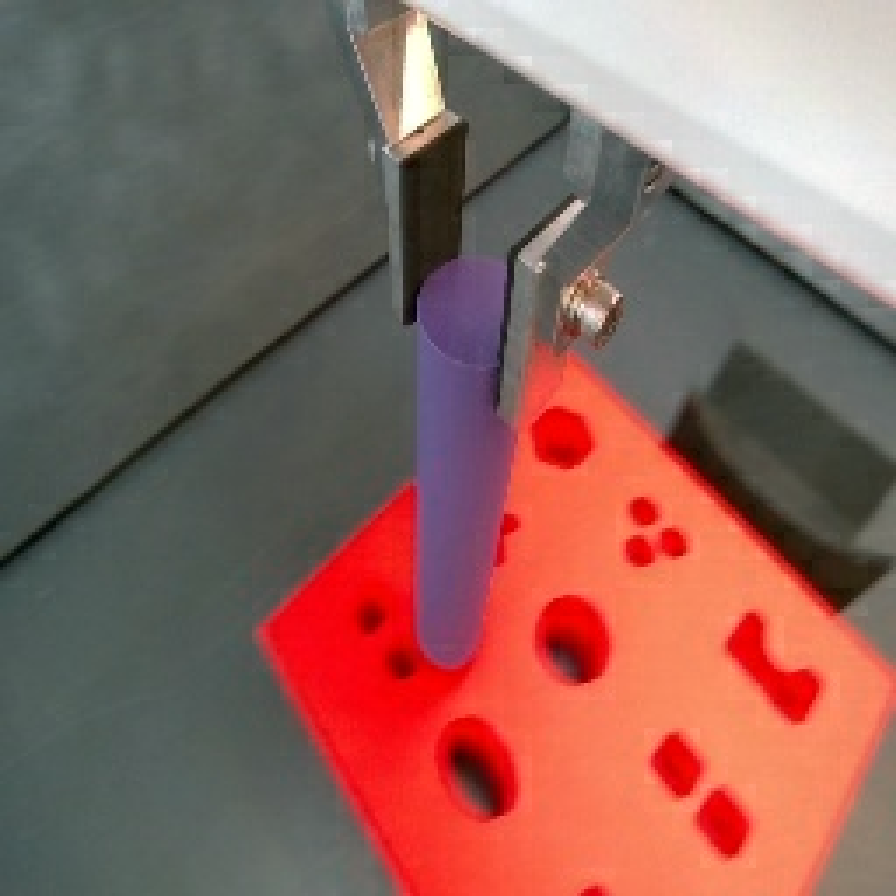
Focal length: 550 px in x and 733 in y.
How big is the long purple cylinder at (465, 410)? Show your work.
Physical size ≈ 15.7 cm
Edge pixels: (465, 260), (465, 663)
Size in the image = 663 - 260 = 403 px
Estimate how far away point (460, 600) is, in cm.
22.9
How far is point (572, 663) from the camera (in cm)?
30.8
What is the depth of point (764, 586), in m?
0.295
